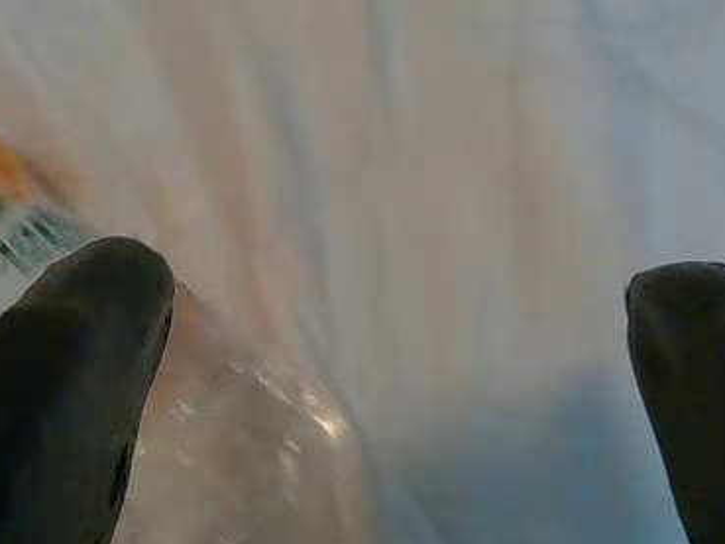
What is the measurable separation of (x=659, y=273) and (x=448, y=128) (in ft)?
0.449

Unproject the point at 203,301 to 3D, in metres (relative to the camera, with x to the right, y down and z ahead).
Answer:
(-0.044, 0.008, 0.223)

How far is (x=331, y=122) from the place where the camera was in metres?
0.237

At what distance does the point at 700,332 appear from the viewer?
0.286ft

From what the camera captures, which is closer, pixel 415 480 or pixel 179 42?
pixel 415 480

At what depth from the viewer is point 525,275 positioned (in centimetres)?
21.4

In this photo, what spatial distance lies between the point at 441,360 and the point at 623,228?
0.060m

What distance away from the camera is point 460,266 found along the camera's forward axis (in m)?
0.217

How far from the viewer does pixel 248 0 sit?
0.844 ft

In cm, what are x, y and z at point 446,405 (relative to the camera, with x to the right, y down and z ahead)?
(2.1, 3.3, 20.6)

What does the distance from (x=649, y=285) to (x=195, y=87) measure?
0.182 meters

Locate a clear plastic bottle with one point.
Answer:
[205,488]

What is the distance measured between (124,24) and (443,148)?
0.118 meters

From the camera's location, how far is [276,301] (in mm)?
220

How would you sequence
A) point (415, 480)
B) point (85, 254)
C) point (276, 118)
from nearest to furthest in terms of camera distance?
1. point (85, 254)
2. point (415, 480)
3. point (276, 118)

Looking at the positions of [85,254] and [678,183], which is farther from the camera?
[678,183]

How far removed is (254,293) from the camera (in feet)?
0.728

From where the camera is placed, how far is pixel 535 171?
0.223 metres
